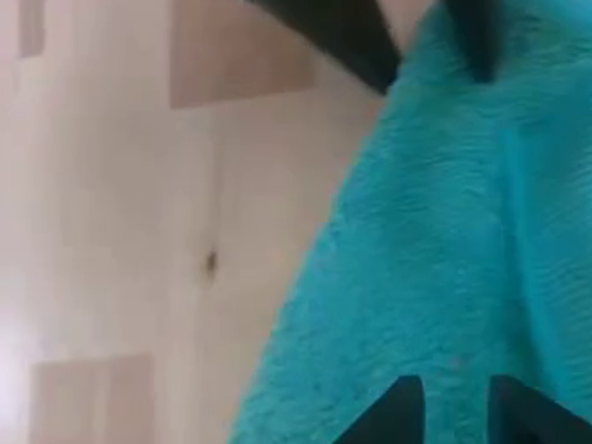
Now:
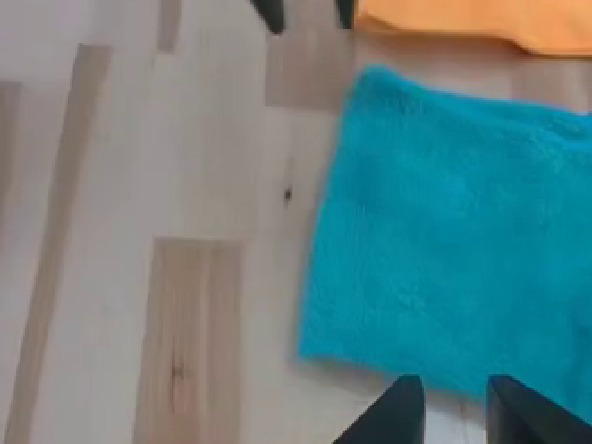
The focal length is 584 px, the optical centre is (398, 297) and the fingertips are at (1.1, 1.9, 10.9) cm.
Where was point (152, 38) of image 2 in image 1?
[14, 42]
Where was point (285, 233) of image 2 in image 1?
[210, 326]
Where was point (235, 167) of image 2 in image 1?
[136, 227]
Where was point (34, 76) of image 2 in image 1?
out of view
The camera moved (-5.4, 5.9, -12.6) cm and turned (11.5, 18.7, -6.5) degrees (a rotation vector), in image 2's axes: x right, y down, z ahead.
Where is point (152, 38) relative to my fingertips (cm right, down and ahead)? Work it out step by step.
In image 1: (14, 42)
Lens distortion: small
Without the rotation = (14, 42) rotated by (-11.5, -18.7, 6.5) degrees = (-253, 53)
Disparity in x = -253 - 152 = -405 px
Pixels from centre = -253 - 398 = -651 px
Depth = (focal length × move right - pixels from centre × move ahead) / disparity = (584 × (-5.4) - (-651) × (-12.6)) / (-405) = (-3153.6 - 8202.6) / (-405) = -11356.2 / (-405) = 28.0 cm
Right of the camera ≈ -11.9 cm
Down from the camera ≈ -12.6 cm
From the fingertips = (right, down, depth) - fingertips = (-11.9, -12.6, 28.0) - (1.1, 1.9, 10.9) = (-13.0, -14.5, 17.1) cm
Would the fingertips close on that exact spot? no
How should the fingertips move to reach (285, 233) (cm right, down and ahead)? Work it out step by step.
In image 1: (210, 326)
Lens distortion: small
Without the rotation = (210, 326) rotated by (-11.5, -18.7, 6.5) degrees = (-56, 425)
Disparity in x = -56 - 285 = -341 px
Pixels from centre = -56 - 398 = -454 px
Depth = (focal length × move right - pixels from centre × move ahead) / disparity = (584 × (-5.4) - (-454) × (-12.6)) / (-341) = (-3153.6 - 5720.4) / (-341) = -8874 / (-341) = 26.0 cm
Right of the camera = (x - centre x) × depth / focal length = (285 - 398) × 26.0 / 584 = -5.0 cm
Down from the camera = (y - centre y) × depth / focal length = (233 - 297) × 26.0 / 584 = -2.8 cm
From the fingertips = (right, down, depth) - fingertips = (-5.0, -2.8, 26.0) - (1.1, 1.9, 10.9) = (-6.1, -4.7, 15.1) cm
Would the fingertips close on that exact spot? no
